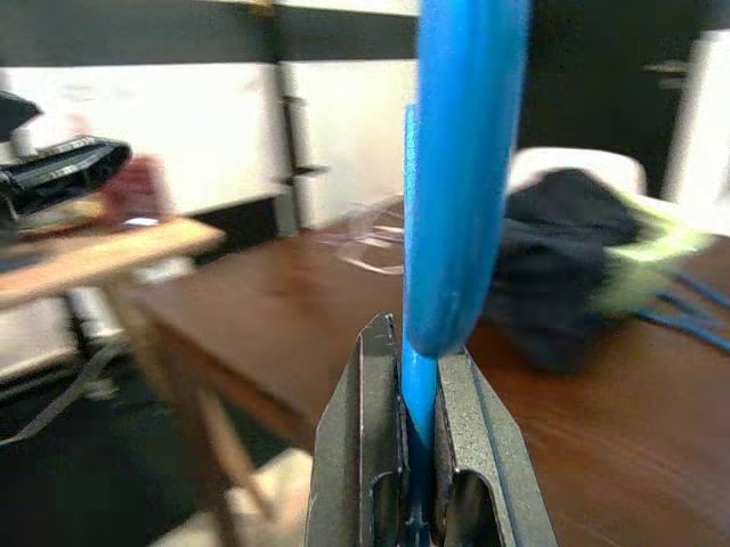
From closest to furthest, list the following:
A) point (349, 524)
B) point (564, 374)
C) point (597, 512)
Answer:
point (349, 524) → point (597, 512) → point (564, 374)

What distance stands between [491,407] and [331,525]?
0.031 meters

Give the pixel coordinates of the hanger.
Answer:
[457,184]

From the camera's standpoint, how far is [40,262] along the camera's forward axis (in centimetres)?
94.6

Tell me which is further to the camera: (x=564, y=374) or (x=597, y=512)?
(x=564, y=374)

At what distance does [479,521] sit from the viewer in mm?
66

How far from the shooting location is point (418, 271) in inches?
2.48

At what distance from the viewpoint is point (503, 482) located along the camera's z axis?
0.215ft

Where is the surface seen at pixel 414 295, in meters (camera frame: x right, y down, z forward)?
(0.007, 0.004, 0.064)

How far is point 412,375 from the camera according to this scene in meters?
0.077

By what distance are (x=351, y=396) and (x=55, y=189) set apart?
0.997ft

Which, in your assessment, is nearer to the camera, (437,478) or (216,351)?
(437,478)

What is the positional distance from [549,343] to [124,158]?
367mm

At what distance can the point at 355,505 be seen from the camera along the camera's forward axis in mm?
63

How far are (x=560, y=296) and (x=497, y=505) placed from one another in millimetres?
365

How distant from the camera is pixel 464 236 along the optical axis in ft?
0.197

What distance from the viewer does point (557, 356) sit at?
1.270 ft

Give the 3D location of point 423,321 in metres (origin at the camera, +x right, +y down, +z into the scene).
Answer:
(0.008, 0.007, 0.063)
